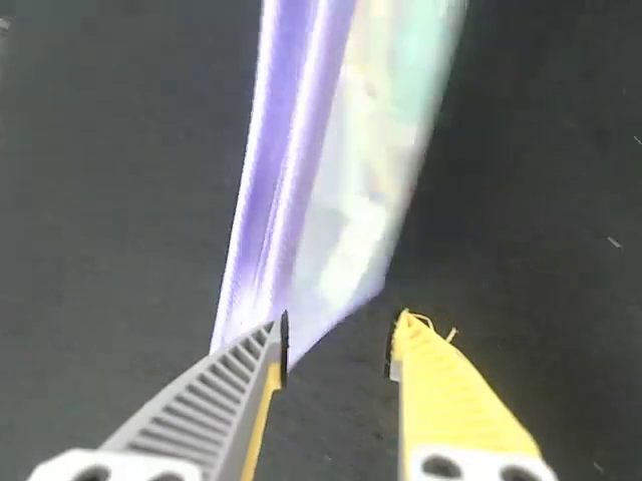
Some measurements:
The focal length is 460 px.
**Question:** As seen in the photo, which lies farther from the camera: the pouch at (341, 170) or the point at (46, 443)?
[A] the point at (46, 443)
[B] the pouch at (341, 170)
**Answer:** [A]

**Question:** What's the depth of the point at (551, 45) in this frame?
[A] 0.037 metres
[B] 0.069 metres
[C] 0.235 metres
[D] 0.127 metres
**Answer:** [C]

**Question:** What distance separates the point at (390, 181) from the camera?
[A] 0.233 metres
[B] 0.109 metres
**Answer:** [A]

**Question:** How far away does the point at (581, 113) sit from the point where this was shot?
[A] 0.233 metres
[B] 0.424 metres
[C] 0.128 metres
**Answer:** [A]

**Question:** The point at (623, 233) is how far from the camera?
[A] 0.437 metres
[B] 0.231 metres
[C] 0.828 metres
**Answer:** [B]

